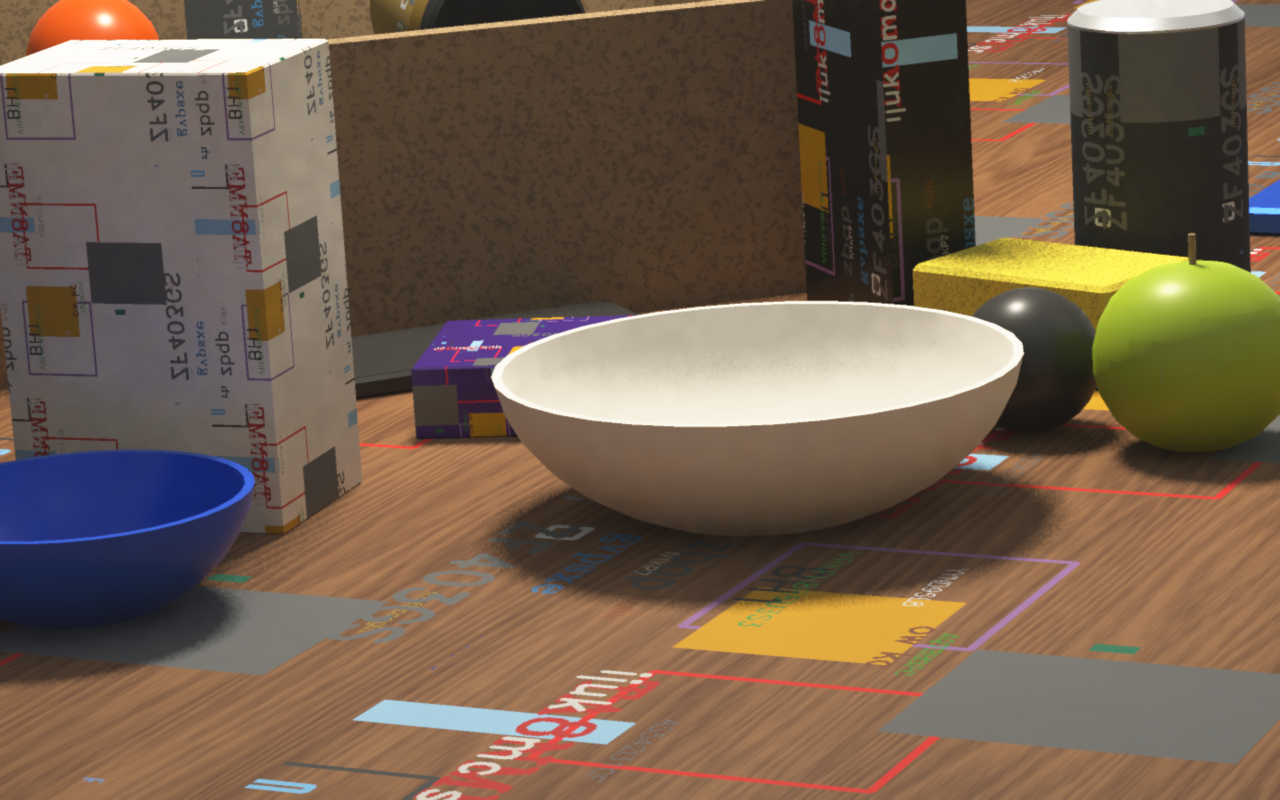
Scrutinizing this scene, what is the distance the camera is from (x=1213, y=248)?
5.068 ft

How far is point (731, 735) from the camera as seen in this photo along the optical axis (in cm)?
113.0

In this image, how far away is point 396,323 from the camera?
1626 millimetres

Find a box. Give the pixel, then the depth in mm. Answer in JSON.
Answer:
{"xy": [180, 261], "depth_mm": 1346}

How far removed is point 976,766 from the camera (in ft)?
3.59

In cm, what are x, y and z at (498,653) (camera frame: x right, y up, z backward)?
(-4.2, -7.4, -121.7)

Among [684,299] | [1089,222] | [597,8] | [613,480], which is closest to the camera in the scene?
[613,480]

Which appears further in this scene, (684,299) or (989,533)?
(684,299)

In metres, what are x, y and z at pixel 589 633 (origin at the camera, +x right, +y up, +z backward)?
(-0.015, -0.069, -1.231)

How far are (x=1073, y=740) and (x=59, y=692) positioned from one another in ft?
0.98

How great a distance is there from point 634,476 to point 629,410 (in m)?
0.12

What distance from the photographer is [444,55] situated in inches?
63.34

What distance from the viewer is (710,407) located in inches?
55.84

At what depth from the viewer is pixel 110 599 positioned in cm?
124.7

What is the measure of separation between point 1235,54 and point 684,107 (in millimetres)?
228

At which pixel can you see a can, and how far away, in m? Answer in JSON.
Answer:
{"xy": [1160, 128], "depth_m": 1.530}

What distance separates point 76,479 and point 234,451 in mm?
55

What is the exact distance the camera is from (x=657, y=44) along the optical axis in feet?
5.36

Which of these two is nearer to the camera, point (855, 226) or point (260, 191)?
point (260, 191)
